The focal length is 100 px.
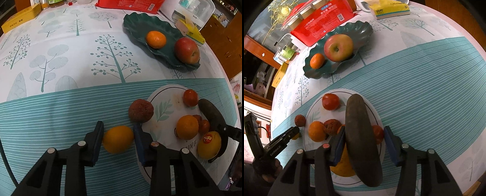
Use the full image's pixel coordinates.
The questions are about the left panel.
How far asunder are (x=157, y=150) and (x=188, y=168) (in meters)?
0.029

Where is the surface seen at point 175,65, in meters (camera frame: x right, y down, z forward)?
(0.108, -0.064, 0.177)

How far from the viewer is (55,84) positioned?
0.133 metres

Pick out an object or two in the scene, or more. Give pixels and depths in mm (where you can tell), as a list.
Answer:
- yellow fruit (209,144)
- brown rough fruit (140,113): 122 mm
- yellow box (21,20)
- yellow tissue pack (191,32): 286 mm
- small orange (118,138): 98 mm
- white container (193,4)

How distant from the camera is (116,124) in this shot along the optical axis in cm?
13.5

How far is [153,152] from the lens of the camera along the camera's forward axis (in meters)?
0.070

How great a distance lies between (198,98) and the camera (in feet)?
0.650

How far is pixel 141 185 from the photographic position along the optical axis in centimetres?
10.7

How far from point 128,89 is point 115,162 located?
0.349 feet

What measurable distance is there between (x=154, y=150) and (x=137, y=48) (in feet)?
0.647

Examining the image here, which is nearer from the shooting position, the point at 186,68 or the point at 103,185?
the point at 103,185

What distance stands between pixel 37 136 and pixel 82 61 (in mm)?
138

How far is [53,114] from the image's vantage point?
0.386 ft

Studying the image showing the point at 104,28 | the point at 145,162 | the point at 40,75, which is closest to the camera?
the point at 145,162

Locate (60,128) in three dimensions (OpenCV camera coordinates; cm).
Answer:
(-7.8, 4.0, 11.4)

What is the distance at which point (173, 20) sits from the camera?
0.361m

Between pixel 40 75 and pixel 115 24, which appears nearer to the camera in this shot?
pixel 40 75

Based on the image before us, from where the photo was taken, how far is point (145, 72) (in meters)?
0.180
